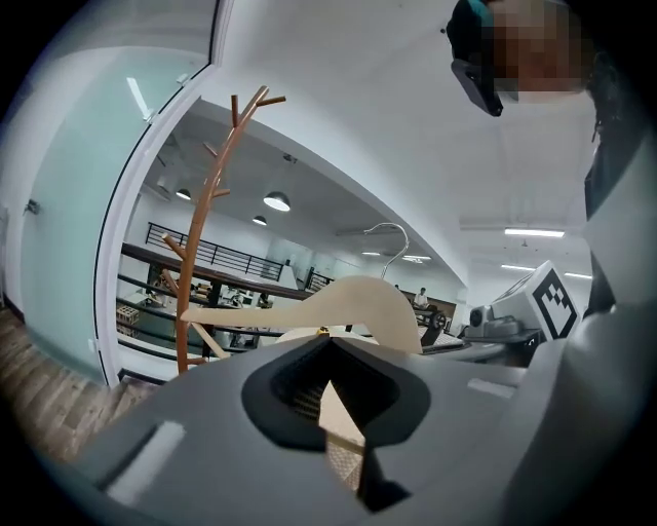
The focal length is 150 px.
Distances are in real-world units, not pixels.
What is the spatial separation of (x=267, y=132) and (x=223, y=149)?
1.071 metres

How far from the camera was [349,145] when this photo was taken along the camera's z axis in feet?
4.742

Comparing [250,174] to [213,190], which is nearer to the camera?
[213,190]

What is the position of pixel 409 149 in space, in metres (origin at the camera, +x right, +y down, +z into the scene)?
(1.281, -1.783, 1.995)

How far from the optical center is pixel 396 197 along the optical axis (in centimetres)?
190.8

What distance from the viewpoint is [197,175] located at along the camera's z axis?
13.881 ft

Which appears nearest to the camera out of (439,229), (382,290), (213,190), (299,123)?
(382,290)

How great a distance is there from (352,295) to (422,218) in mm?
2817

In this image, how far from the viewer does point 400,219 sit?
200.7 cm

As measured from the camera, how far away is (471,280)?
4968mm

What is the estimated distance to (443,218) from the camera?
3013 mm

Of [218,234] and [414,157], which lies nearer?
[414,157]

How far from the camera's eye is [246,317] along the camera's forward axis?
15.7 cm

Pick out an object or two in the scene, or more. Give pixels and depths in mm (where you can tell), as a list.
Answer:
- hanger (359, 309)
- brown branching coat rack (197, 227): 333 mm

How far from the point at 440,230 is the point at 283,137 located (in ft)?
11.070

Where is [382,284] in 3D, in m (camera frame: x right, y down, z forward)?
(0.051, 0.022, 0.142)

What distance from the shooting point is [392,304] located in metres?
0.133

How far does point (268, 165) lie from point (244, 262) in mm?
4485
